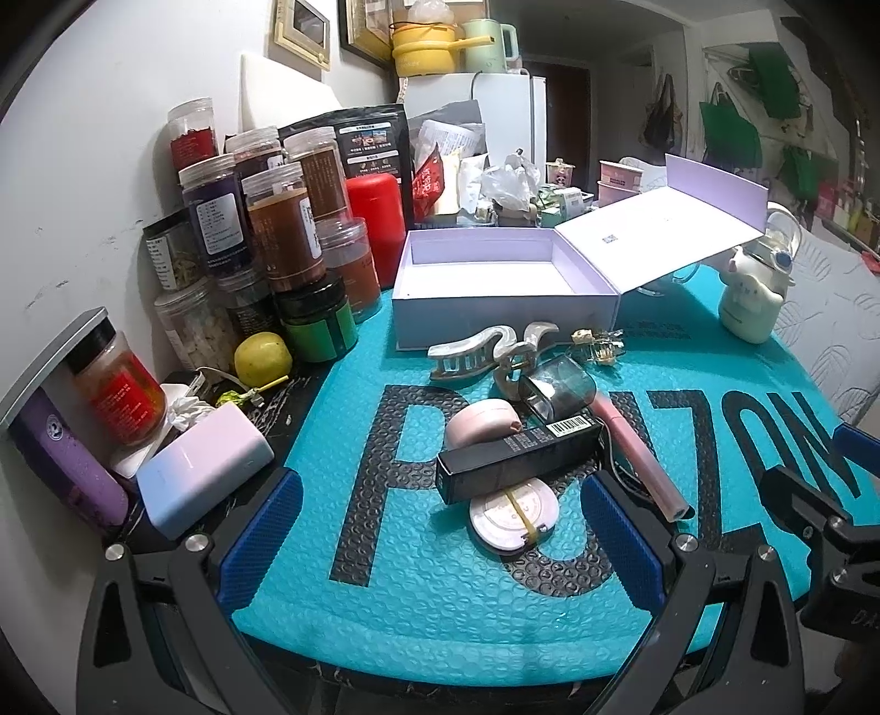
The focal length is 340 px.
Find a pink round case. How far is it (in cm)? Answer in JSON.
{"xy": [481, 420], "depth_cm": 19.7}
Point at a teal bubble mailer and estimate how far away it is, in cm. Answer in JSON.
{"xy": [385, 604], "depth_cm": 15.4}
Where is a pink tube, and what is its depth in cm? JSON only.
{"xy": [641, 455], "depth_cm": 18.8}
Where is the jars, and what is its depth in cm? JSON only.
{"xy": [281, 230], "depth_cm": 26.0}
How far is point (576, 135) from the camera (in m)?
2.92
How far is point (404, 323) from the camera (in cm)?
31.8
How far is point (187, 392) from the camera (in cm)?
26.3
